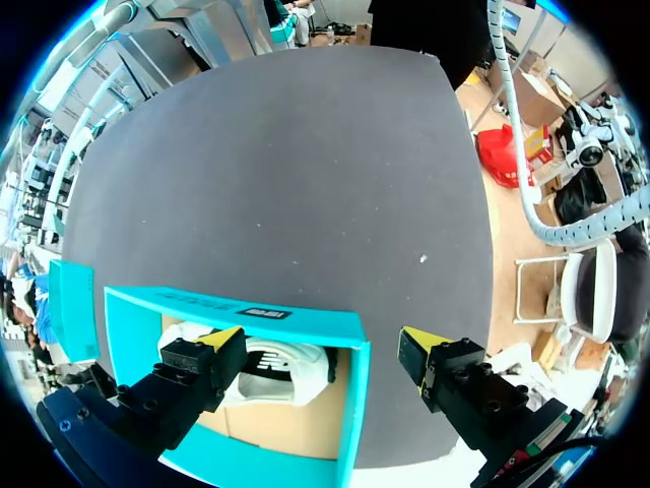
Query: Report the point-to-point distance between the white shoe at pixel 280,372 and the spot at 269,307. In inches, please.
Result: about 3.5 in
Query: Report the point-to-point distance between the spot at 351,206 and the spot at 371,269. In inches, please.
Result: about 3.8 in
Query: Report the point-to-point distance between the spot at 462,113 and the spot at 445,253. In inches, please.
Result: about 12.7 in
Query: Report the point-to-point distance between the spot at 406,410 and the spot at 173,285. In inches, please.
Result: about 18.4 in
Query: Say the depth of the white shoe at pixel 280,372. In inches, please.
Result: about 9.6 in
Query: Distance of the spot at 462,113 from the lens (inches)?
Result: about 12.7 in
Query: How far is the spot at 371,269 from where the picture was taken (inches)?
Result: about 11.8 in
